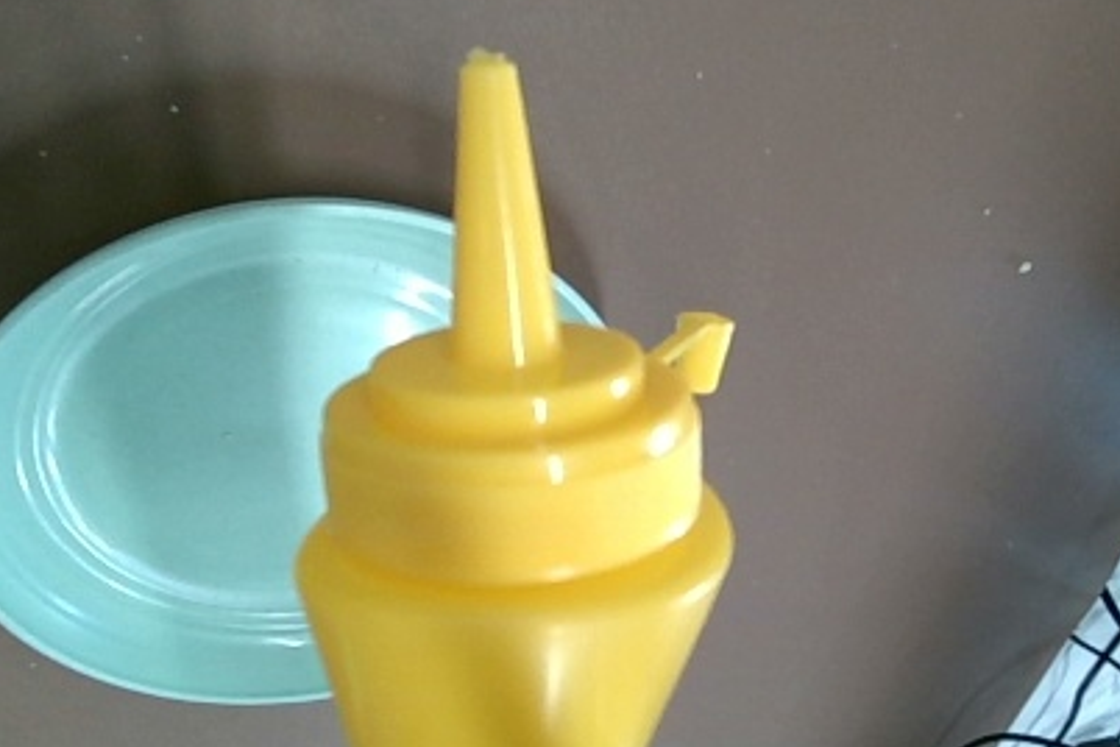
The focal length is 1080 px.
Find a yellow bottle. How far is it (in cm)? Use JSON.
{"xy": [516, 558], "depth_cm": 9.5}
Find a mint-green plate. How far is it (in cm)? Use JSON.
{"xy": [126, 461], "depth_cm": 31.3}
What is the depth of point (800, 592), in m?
0.490
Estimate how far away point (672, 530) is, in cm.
10.2
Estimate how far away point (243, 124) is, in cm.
26.3
